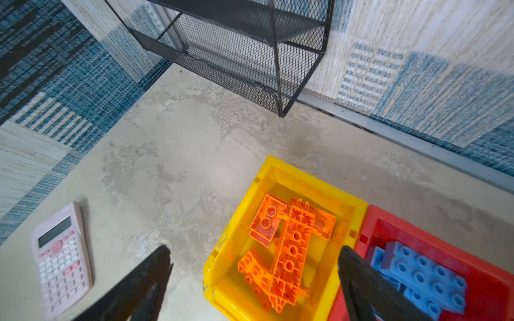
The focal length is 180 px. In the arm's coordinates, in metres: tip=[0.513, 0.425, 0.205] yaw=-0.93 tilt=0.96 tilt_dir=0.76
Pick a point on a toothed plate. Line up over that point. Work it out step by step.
Toothed plate: at (293, 250)
Where the gripper would land: (272, 260)
Error right in the picture ≈ 0.026 m
Error up in the picture ≈ 0.009 m
Picture right, in the arm's axes = (cos(yaw), sin(yaw)) = (cos(-0.93), sin(-0.93)) = (0.598, -0.802)
Picture up, in the arm's axes = (-sin(yaw), cos(yaw)) = (0.802, 0.598)
Move = error right × picture right + error up × picture up = 0.026 × (0.598, -0.802) + 0.009 × (0.802, 0.598) = (0.023, -0.015) m
Goal = tip + move = (0.513, 0.425) + (0.023, -0.015) = (0.536, 0.410) m
Distance to move = √(0.023² + (-0.015)²) = 0.027 m
Lined up to begin with (within 0.02 m)? 0.027 ≥ 0.02, so no
